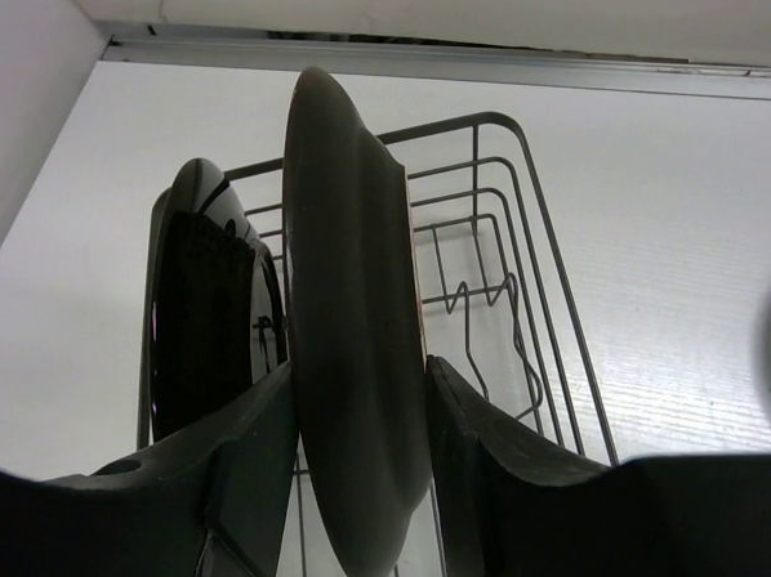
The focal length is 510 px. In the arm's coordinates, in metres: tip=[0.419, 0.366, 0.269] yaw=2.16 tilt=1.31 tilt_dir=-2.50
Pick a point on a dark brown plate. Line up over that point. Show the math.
Dark brown plate: pixel (355, 341)
Going straight down, the gripper lands at: (363, 370)
Offset right in the picture ≈ 0.001 m
Offset up in the picture ≈ 0.004 m
Picture right, in the arm's axes = (cos(yaw), sin(yaw)) = (cos(2.16), sin(2.16)) = (-0.556, 0.831)
Picture up, in the arm's axes = (-sin(yaw), cos(yaw)) = (-0.831, -0.556)
Move = offset right × picture right + offset up × picture up = 0.001 × (-0.556, 0.831) + 0.004 × (-0.831, -0.556) = (-0.004, -0.001) m
Target = tip + move = (0.419, 0.366) + (-0.004, -0.001) = (0.415, 0.365) m
Distance to move = √((-0.004)² + (-0.001)²) = 0.004 m
Lined up before moving (within 0.02 m)? 0.004 < 0.02, so yes
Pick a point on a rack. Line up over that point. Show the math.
Rack: pixel (508, 250)
Going straight down, the gripper lands at: (363, 370)
Offset right in the picture ≈ 0.061 m
Offset up in the picture ≈ 0.164 m
Picture right, in the arm's axes = (cos(yaw), sin(yaw)) = (cos(2.16), sin(2.16)) = (-0.556, 0.831)
Picture up, in the arm's axes = (-sin(yaw), cos(yaw)) = (-0.831, -0.556)
Move = offset right × picture right + offset up × picture up = 0.061 × (-0.556, 0.831) + 0.164 × (-0.831, -0.556) = (-0.170, -0.040) m
Target = tip + move = (0.419, 0.366) + (-0.170, -0.040) = (0.249, 0.326) m
Distance to move = √((-0.170)² + (-0.040)²) = 0.175 m
Lined up before moving (within 0.02 m)? 0.175 ≥ 0.02, so no
